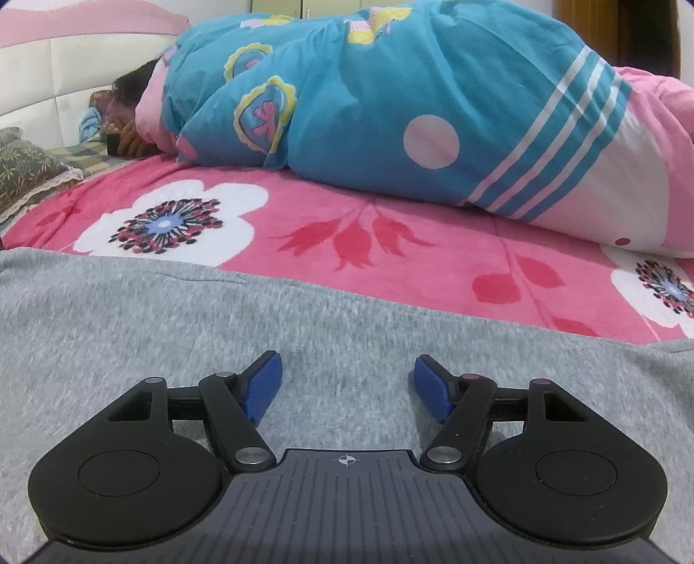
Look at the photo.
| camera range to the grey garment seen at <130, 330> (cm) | 15.0 |
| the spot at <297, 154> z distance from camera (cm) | 39.8 |
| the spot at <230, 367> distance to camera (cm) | 13.7 |
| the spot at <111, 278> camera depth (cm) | 17.5 |
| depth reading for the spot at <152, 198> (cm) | 37.1 |
